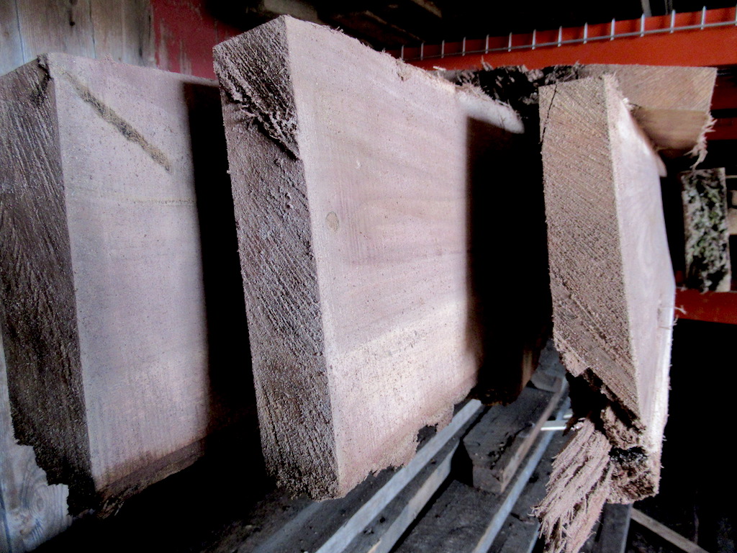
- please estimate depth for the wooden plank at (351, 246)
Use centimeters. Round it. Reply in plain English.
- That's 33cm.
- Tell me the distance from the camera to the mossy wood piece. Use centimeters. Round it. Reply in plain English.
- That's 80cm.
